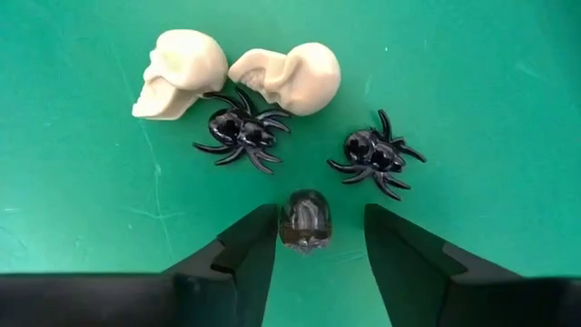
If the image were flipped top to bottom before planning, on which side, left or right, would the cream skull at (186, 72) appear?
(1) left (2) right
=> (1) left
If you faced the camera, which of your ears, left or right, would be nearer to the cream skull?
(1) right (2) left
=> (1) right
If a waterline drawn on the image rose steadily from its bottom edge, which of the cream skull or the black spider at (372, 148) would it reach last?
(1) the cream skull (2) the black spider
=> (1) the cream skull
